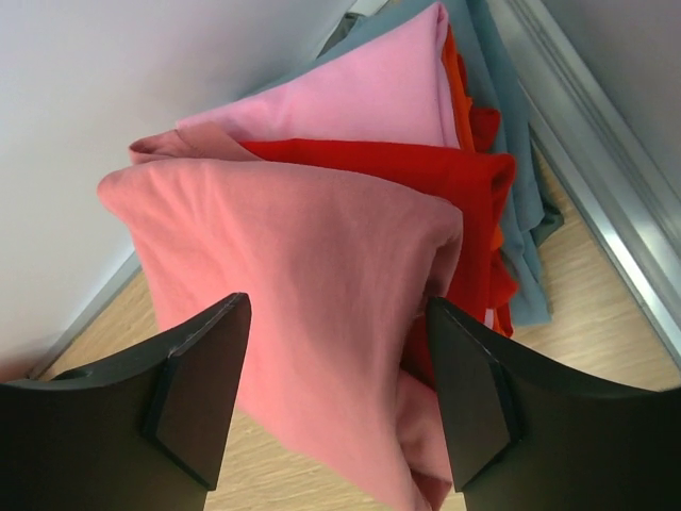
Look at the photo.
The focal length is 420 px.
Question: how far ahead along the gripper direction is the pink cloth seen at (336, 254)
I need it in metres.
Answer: 0.02 m

